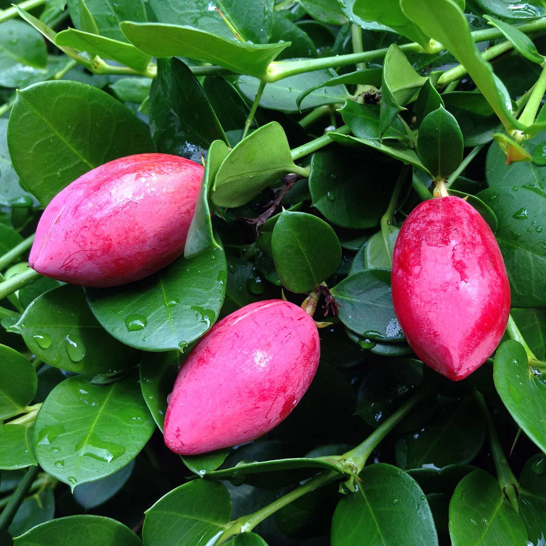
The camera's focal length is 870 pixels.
[request] The ripe red fruit at column 449, row 287: how long?
[reply] 47mm.
[request] The green leaf at column 201, row 47 length?
[reply] My estimate is 42mm.
[request] narrower than 70mm, the ripe red fruit at column 449, row 287? Answer yes or no.
[reply] Yes
[request] How far do you reckon the ripe red fruit at column 449, row 287 is from the green leaf at column 201, row 47?
[reply] Roughly 94mm.
